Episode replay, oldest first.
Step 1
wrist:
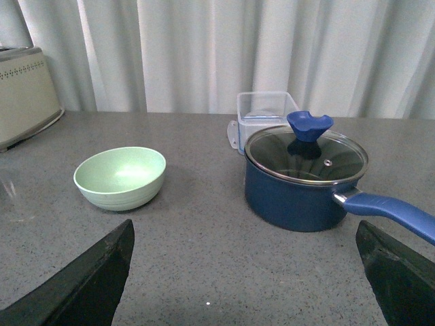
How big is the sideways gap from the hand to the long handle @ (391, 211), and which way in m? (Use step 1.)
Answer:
Right by 0.164 m.
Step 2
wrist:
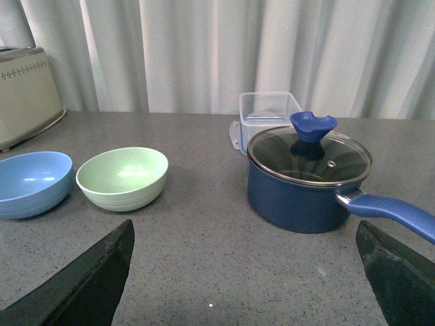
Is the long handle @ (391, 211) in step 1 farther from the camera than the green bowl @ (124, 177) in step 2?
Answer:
No.
